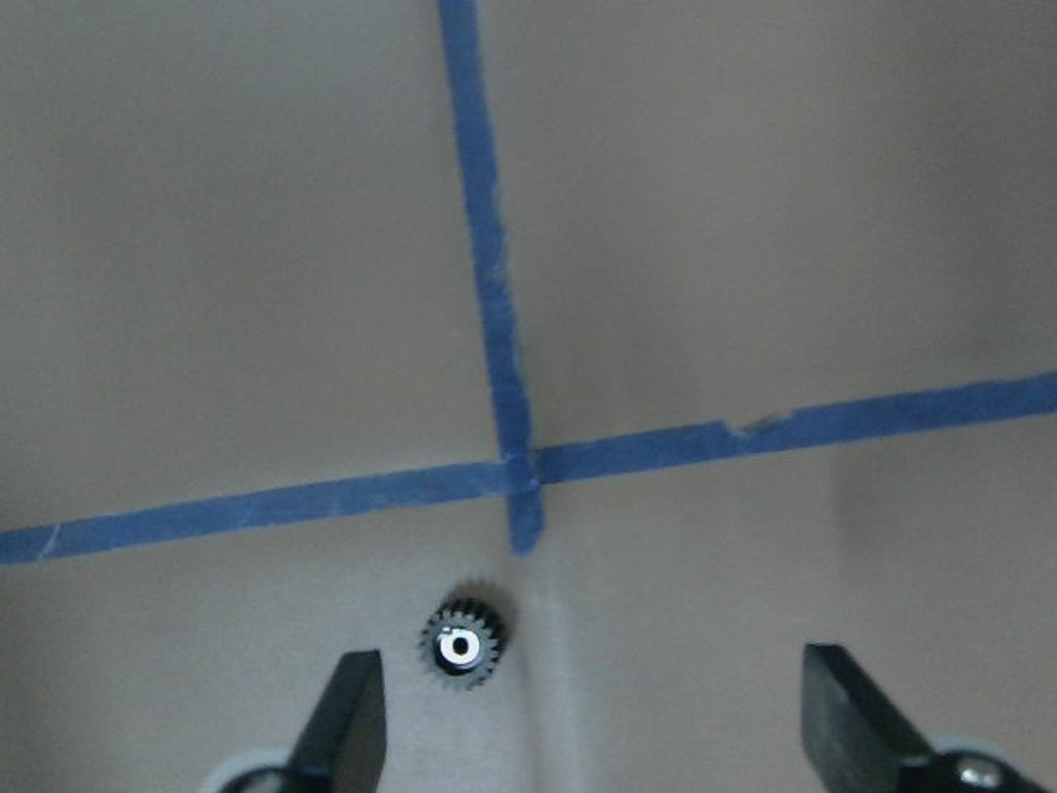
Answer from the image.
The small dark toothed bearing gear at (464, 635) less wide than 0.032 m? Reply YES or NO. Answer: YES
